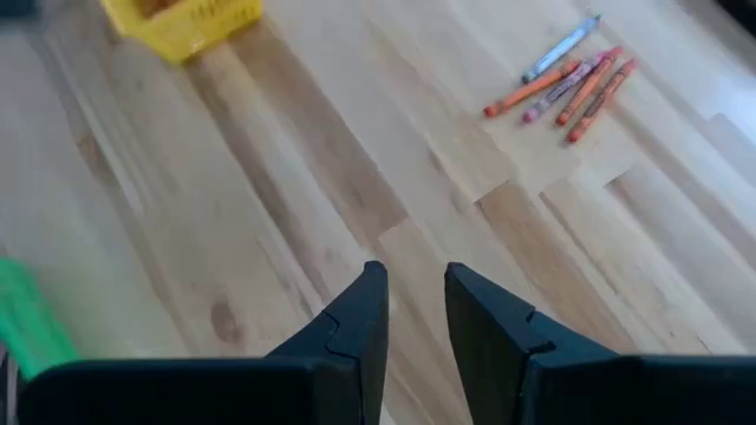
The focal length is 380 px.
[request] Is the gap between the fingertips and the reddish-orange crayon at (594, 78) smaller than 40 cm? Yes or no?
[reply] Yes.
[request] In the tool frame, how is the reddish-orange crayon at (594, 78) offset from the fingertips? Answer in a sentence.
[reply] Move 15.6 cm to the right, 5.0 cm up and 22.8 cm forward.
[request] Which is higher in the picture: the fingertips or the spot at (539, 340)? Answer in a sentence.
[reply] The fingertips are higher in the picture.
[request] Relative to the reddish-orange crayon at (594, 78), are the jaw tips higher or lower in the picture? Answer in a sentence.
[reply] In the picture, the jaw tips appear lower than the reddish-orange crayon at (594, 78).
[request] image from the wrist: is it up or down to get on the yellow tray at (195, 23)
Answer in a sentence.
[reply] To point right at the yellow tray at (195, 23), the image-frame shift for the gripper is up.
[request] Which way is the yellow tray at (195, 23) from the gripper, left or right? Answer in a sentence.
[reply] Relative to the end effector, the yellow tray at (195, 23) falls on the left.
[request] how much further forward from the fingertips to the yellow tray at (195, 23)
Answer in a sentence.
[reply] The forward offset of the yellow tray at (195, 23) from the gripper's fingertips along the tool axis is 23.1 cm.
